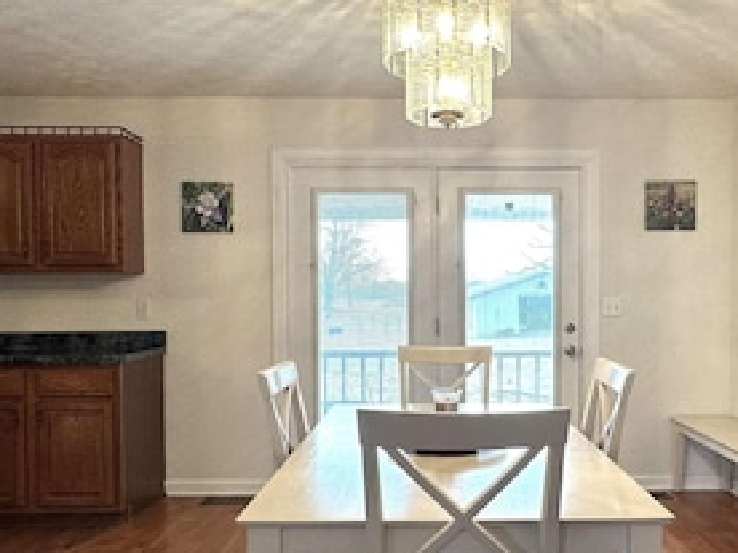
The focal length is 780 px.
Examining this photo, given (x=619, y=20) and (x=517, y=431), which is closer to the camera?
(x=517, y=431)

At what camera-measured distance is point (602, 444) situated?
2.43 metres

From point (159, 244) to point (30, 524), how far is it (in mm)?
1656

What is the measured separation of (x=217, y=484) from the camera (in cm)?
463

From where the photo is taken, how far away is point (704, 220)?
446 centimetres

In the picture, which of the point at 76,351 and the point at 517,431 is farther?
the point at 76,351

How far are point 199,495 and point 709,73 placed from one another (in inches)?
145

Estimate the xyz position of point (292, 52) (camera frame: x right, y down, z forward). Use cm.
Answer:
(-34, -105, 377)

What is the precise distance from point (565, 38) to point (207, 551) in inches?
112

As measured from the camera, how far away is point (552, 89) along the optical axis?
14.1ft

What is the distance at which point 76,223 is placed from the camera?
4.40 meters

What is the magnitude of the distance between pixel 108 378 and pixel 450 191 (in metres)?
2.12

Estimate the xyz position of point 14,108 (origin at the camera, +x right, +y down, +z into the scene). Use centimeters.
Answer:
(-201, -95, 474)

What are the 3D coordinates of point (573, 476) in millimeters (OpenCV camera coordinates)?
(509, 496, 1846)

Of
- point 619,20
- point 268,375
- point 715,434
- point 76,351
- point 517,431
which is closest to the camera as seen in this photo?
point 517,431

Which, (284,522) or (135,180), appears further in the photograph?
(135,180)

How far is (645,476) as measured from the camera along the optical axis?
177 inches

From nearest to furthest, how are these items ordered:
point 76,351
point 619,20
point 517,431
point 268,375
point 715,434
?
1. point 517,431
2. point 268,375
3. point 619,20
4. point 715,434
5. point 76,351

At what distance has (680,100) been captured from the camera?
4468 mm

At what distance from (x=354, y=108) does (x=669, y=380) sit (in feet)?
8.07

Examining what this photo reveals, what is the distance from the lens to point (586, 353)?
14.7 feet

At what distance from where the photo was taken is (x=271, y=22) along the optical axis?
3.40m

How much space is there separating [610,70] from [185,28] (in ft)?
6.84
